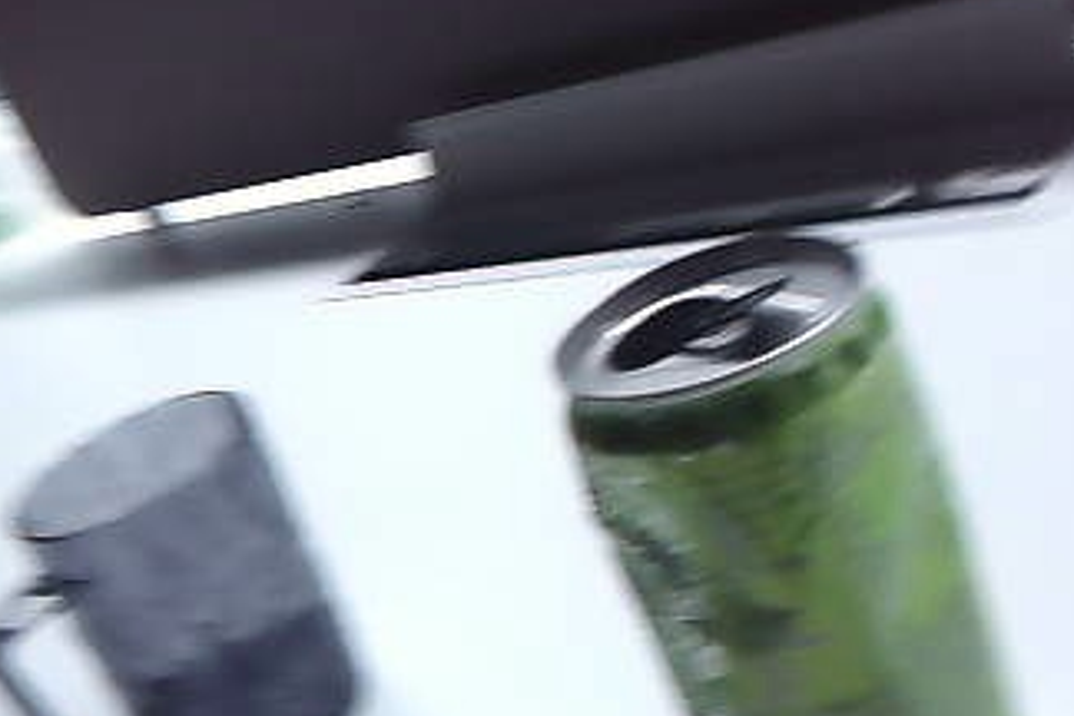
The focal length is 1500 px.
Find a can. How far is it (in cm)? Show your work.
Pixel: (757, 452)
Endpoints: (685, 694), (976, 590)
Size in the image = sqrt((976 - 685)^2 + (694 - 590)^2) = 309 px
Actual size: about 5.3 cm
Depth = focal length * actual size / size in the image = 1500 * 5.3 / 309 = 25.7 cm
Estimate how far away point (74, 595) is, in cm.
41.9
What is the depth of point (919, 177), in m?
0.631
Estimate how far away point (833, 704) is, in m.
0.253
